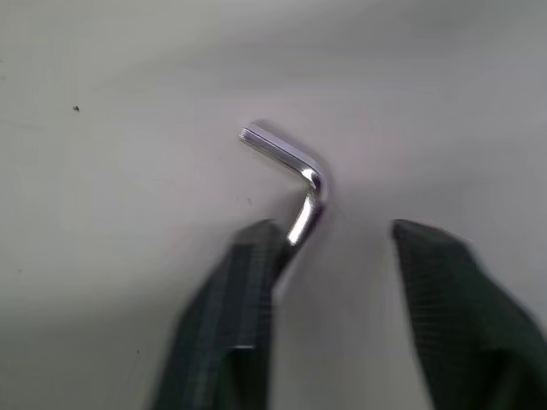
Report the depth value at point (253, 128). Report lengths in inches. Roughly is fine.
Point (253, 128) sits 5 in from the camera.

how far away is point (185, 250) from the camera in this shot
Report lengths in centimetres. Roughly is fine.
Looking through the camera, point (185, 250) is about 11 cm away.

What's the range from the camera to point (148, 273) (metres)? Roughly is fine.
Point (148, 273) has a depth from the camera of 0.11 m.

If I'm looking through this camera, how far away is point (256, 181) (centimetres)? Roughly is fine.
Seen from the camera, point (256, 181) lies at a depth of 11 cm.

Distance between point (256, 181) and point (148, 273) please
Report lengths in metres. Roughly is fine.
Point (148, 273) lies at a distance from point (256, 181) of about 0.04 m.

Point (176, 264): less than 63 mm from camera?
no

